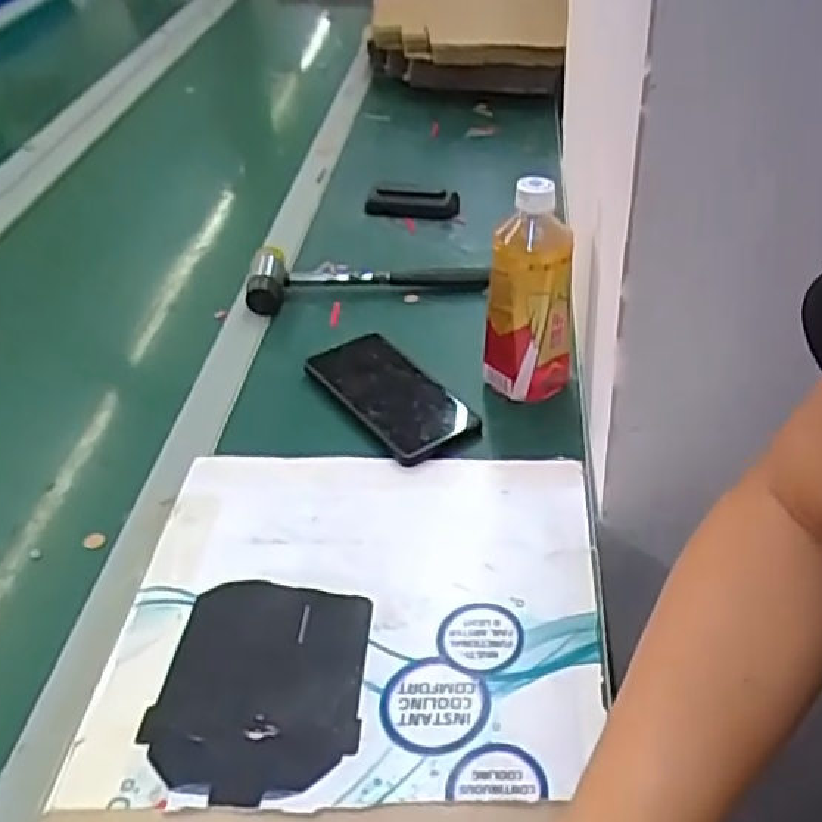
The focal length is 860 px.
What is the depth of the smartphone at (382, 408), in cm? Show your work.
Opposite edges: (306, 361), (479, 429)
Physical size across the line of sight ≈ 15.9 cm
Size in the image = √((479 - 306)² + (429 - 361)²) = 186 px
Distance from the camera = focal length × physical size / size in the image = 860 × 15.9 / 186 = 73.5 cm
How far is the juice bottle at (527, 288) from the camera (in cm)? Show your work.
Opposite edges: (530, 175), (527, 402)
Physical size across the line of sight ≈ 18.8 cm
Size in the image = √((530 - 527)² + (402 - 175)²) = 227 px
Distance from the camera = focal length × physical size / size in the image = 860 × 18.8 / 227 = 71.2 cm
